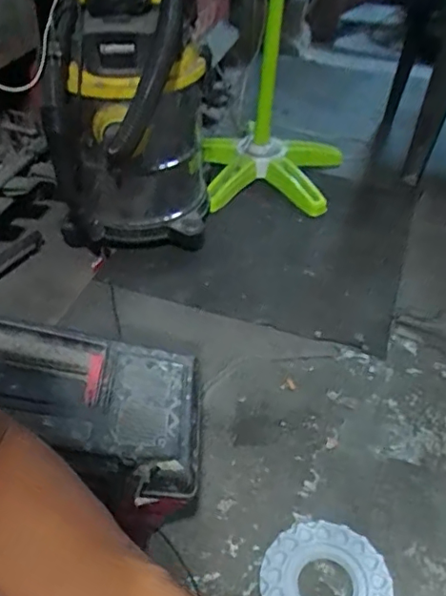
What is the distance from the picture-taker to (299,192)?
141.9 centimetres

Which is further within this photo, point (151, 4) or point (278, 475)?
point (151, 4)

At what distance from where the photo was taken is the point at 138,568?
0.965 ft

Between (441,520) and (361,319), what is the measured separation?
405 mm

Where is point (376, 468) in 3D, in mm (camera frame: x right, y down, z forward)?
(239, 265, 854)

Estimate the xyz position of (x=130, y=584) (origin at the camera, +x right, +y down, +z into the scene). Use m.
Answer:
(-0.049, 0.152, 0.287)

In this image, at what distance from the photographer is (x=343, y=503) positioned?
2.643 feet

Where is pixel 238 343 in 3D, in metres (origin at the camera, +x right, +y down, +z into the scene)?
(0.029, 0.086, 1.044)

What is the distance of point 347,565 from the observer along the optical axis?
0.732m

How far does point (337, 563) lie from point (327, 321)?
462 millimetres

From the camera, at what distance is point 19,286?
4.112ft

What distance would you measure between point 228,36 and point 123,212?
1.000 m

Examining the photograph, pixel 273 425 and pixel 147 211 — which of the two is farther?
pixel 147 211

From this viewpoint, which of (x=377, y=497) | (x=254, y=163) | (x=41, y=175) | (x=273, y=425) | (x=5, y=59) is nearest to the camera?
(x=377, y=497)

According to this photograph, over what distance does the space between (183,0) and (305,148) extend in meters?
0.587

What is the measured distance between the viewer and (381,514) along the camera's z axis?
0.787 meters

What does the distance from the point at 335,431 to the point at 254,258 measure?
50.9 cm

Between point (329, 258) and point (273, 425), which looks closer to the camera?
point (273, 425)

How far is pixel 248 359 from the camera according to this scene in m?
1.011

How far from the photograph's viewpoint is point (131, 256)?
4.008ft

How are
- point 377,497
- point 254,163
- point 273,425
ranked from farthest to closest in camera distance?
point 254,163, point 273,425, point 377,497

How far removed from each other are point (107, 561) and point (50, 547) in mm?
36

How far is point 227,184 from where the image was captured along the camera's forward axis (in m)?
1.426
